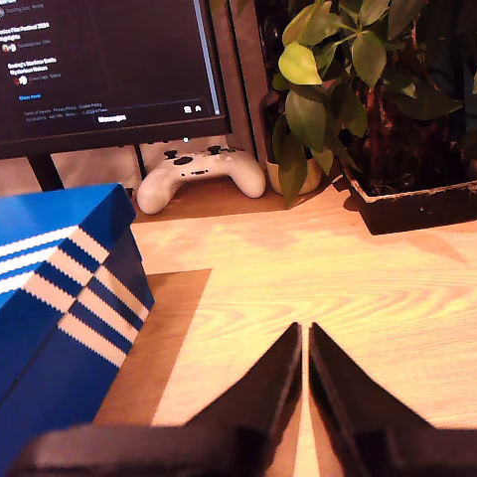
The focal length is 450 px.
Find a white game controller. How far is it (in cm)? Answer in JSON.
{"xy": [157, 189], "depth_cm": 55.7}
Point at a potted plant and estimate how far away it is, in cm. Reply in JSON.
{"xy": [372, 79], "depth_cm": 35.8}
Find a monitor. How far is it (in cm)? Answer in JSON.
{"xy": [74, 75], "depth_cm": 42.1}
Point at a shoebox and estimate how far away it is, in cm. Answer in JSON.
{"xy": [63, 297], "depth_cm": 26.2}
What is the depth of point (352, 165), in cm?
45.8
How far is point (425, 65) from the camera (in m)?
0.40
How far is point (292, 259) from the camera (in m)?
0.43
